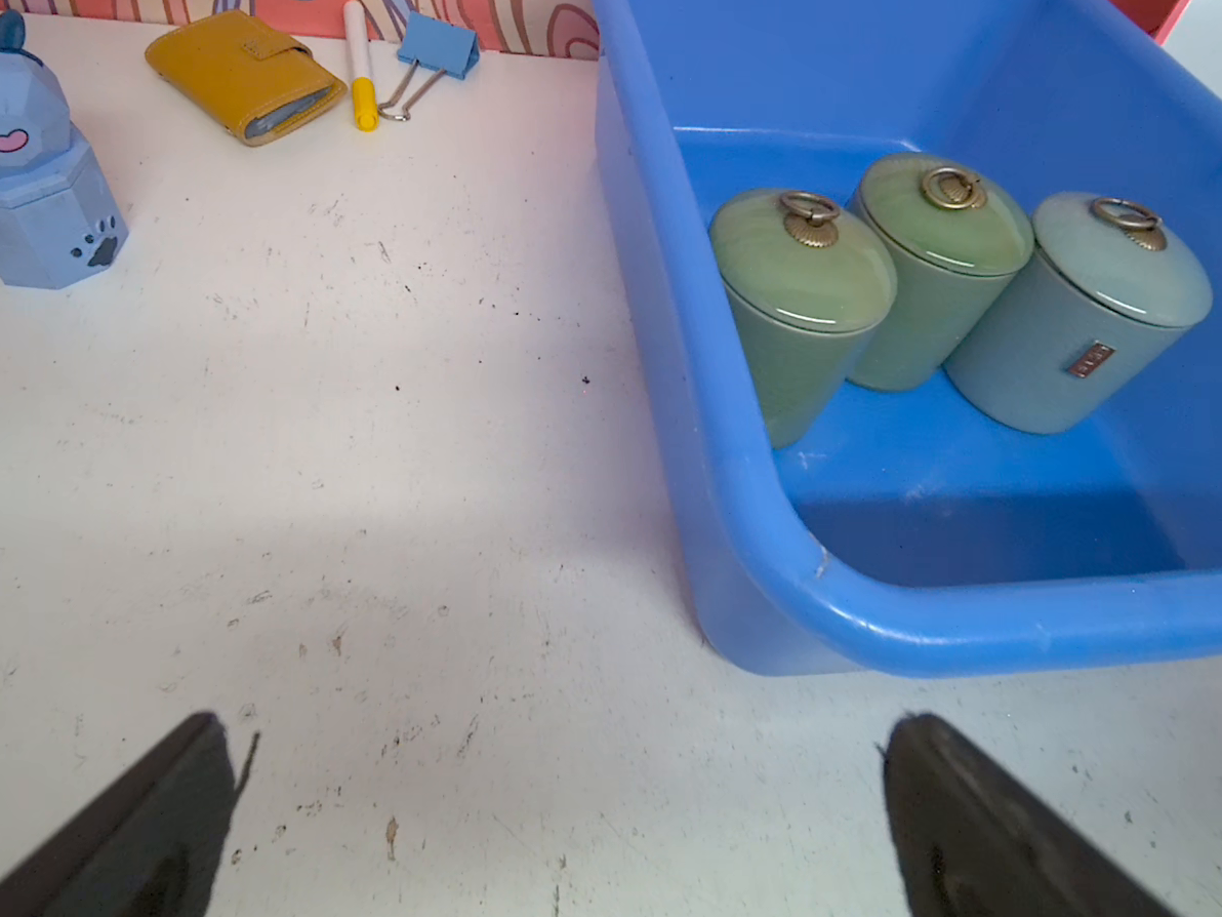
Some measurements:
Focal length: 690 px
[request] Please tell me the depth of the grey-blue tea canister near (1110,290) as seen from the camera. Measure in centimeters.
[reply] 29.5 cm.
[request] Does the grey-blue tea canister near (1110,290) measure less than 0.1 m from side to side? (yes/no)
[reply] Yes.
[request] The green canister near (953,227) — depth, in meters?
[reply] 0.300 m.
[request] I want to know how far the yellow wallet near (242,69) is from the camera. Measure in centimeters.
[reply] 42.7 cm.
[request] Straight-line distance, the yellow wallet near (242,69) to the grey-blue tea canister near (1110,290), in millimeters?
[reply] 474 mm.
